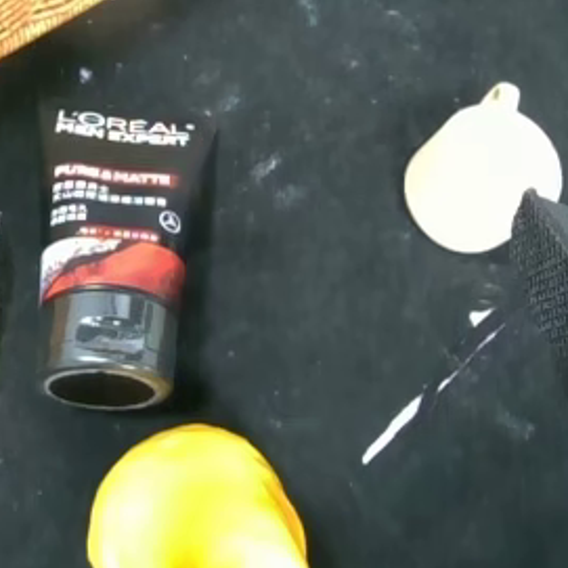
With image rows numbered from the top starting at zero, is the row number of the bumpy yellow fruit at pixel (200, 554) larger than that of the tube?
Answer: yes
Cropping away the half of the image with the tube, which half would be kept, left or right?
Answer: right
Between the tube and the image centre, which has the larger pixel x-coordinate, the object or the centre?
Answer: the centre
